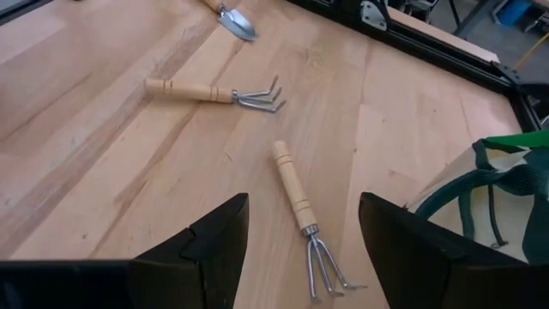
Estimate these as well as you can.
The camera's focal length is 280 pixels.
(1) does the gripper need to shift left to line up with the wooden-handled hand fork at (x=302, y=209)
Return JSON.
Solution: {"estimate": false}
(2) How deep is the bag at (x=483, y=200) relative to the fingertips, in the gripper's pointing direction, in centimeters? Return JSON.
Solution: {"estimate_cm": 7.4}
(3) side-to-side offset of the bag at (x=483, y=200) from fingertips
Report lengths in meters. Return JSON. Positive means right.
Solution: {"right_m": 0.134}
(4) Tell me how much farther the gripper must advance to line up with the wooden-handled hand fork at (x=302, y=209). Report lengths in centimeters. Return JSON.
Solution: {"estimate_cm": 12.7}
